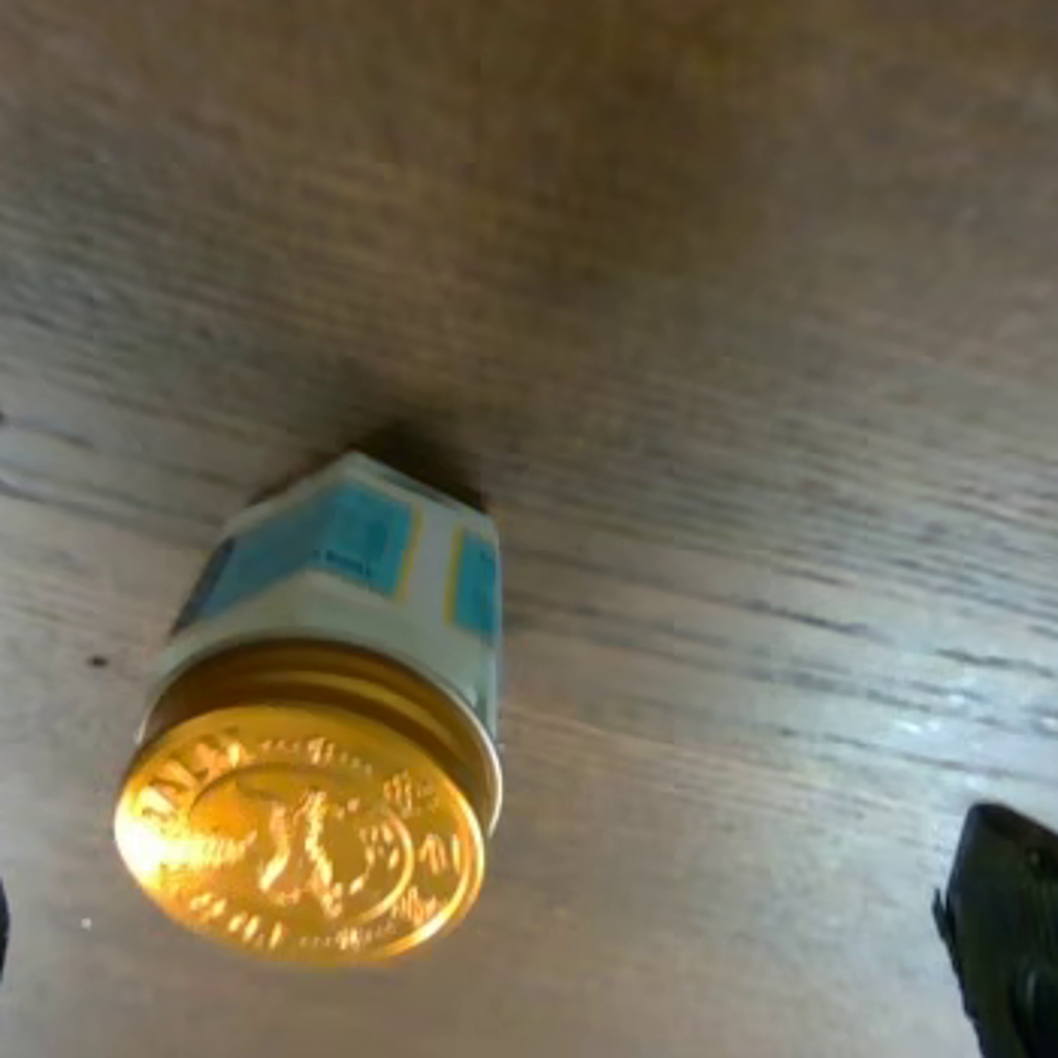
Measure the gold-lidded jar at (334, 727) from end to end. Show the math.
Physical span ≈ 5.9 cm
Edge pixels: (265, 954), (410, 483)
Span in the image = √((410 − 265)² + (954 − 483)²) = 493 px
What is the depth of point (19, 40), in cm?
11.3
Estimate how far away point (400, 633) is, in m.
0.104
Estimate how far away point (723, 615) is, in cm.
14.6
